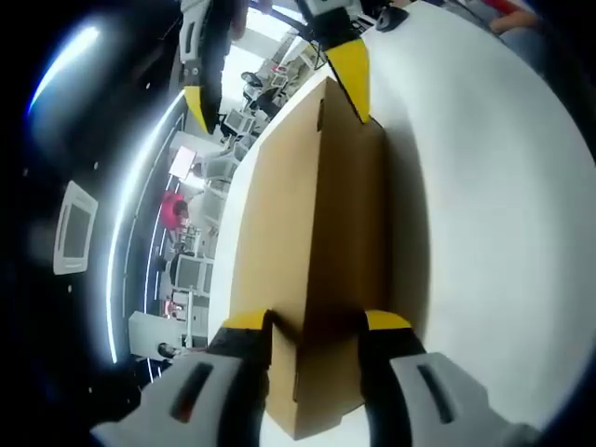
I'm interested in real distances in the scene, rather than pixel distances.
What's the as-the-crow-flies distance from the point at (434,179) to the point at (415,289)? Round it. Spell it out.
nine centimetres

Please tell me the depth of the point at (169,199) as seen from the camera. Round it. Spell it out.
two hundred sixty-two centimetres

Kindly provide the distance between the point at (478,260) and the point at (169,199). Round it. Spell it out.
three hundred fifty-five centimetres

